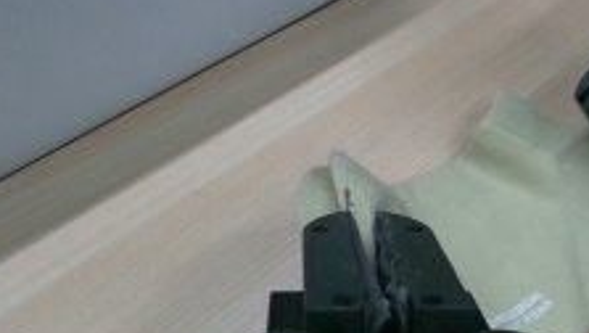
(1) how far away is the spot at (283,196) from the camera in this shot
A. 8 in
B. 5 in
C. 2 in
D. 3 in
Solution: A.
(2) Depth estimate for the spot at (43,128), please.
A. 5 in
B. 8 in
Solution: B.
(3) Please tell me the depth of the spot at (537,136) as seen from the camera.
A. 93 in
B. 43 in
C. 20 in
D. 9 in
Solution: D.
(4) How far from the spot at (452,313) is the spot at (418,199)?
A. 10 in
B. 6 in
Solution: B.
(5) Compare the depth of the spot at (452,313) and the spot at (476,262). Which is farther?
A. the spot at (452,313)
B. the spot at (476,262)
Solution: B.
